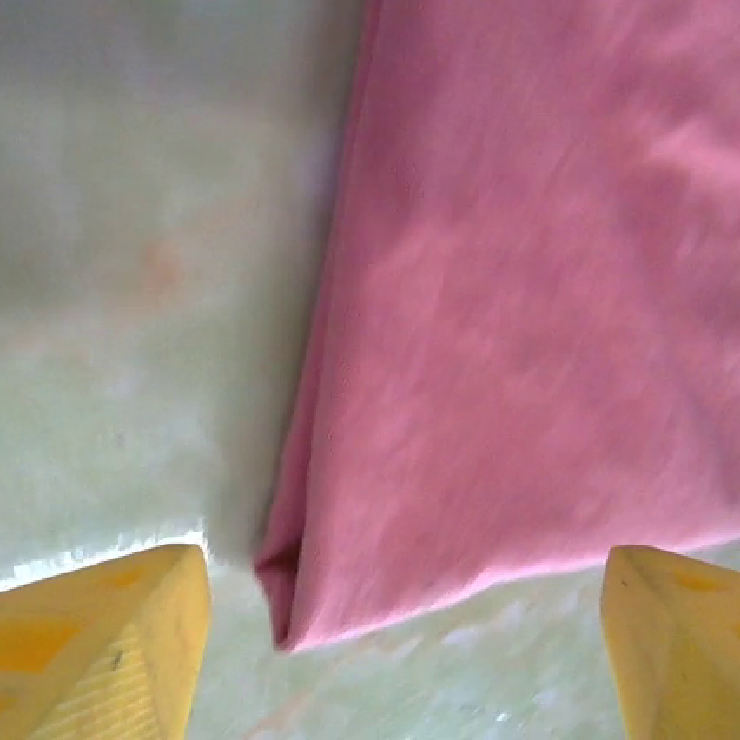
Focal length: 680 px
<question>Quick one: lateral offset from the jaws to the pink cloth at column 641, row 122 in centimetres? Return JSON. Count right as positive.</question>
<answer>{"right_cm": 6.3}</answer>
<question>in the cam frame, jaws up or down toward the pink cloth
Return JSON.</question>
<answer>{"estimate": "up"}</answer>
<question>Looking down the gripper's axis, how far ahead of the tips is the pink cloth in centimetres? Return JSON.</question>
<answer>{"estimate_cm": 12.1}</answer>
